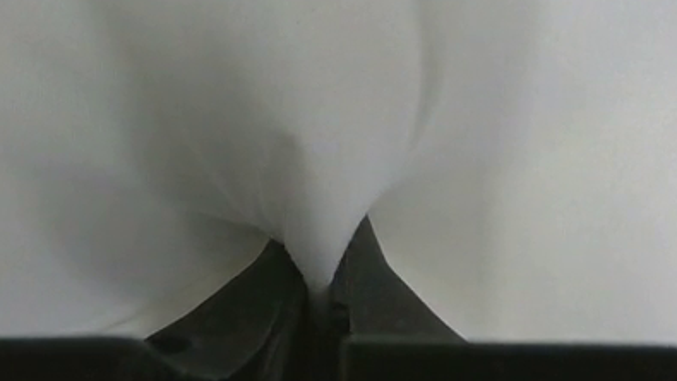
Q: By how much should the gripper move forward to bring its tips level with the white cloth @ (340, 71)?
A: 1.7 centimeters
